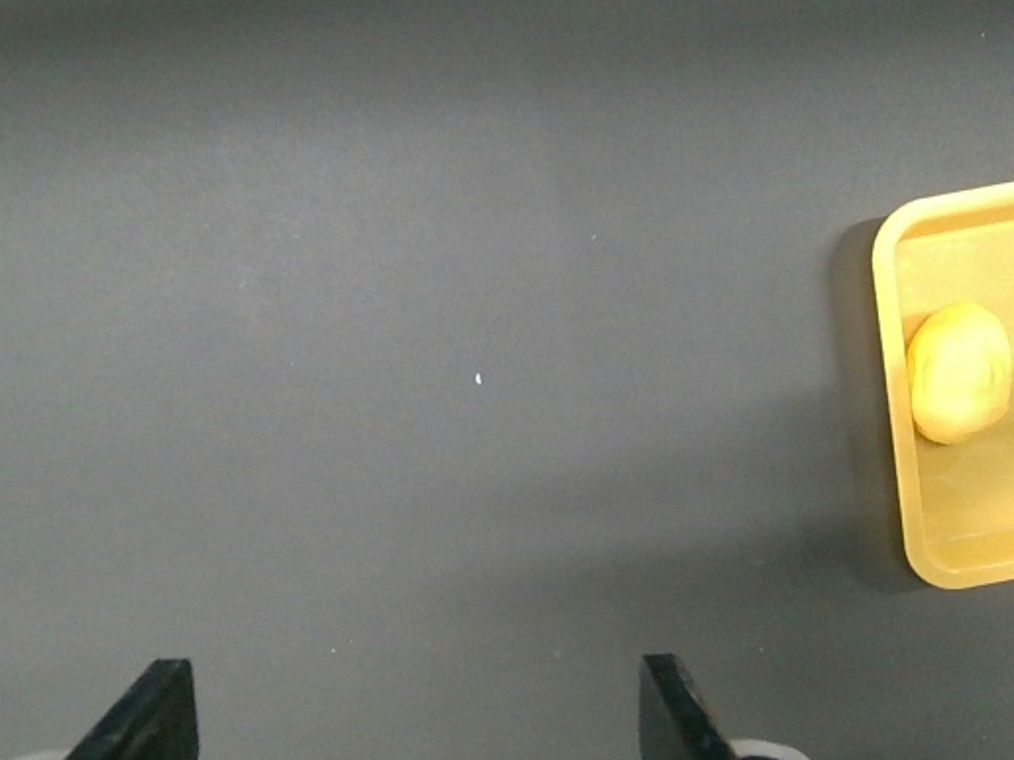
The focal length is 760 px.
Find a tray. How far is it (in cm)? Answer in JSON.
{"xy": [997, 503], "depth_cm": 52.8}
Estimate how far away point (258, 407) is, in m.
0.52
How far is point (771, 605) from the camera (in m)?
0.54
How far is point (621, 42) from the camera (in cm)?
49.8
